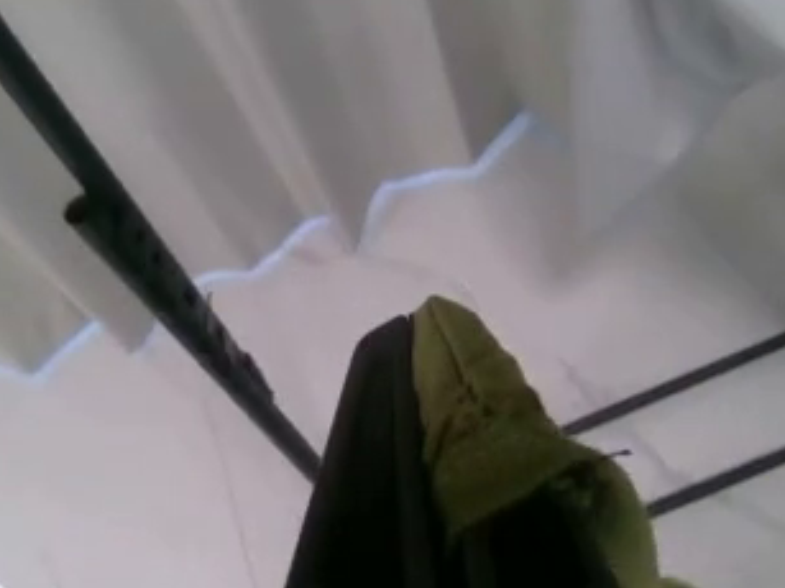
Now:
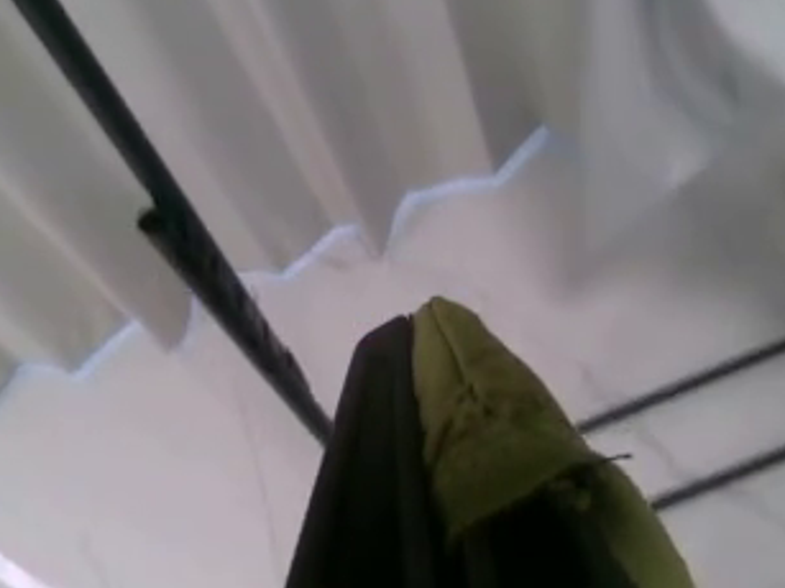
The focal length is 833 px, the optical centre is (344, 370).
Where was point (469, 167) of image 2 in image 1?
[446, 156]
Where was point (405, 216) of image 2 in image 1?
[379, 208]
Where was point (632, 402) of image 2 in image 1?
[621, 403]
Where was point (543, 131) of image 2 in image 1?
[525, 117]
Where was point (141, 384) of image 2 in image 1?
[105, 386]
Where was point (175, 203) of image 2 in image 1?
[109, 194]
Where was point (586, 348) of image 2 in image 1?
[571, 346]
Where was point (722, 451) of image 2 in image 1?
[714, 453]
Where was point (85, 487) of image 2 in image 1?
[45, 495]
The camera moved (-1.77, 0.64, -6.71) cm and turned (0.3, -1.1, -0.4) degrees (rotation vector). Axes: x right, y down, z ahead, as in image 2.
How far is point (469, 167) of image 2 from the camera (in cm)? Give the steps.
In image 1: (446, 156)
Lens distortion: small
Corrected for the turn = (446, 156) rotated by (-0.3, 1.1, 0.4) degrees = (464, 161)
Disparity in y = 161 − 167 = -6 px, too small to triangulate
Estimated depth ≈ 143.7 cm
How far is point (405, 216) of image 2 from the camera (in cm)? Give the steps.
In image 1: (379, 208)
Lens distortion: small
Corrected for the turn = (379, 208) rotated by (-0.3, 1.1, 0.4) degrees = (396, 213)
Disparity in x = 396 − 405 = -9 px, too small to triangulate
Estimated depth ≈ 148.3 cm
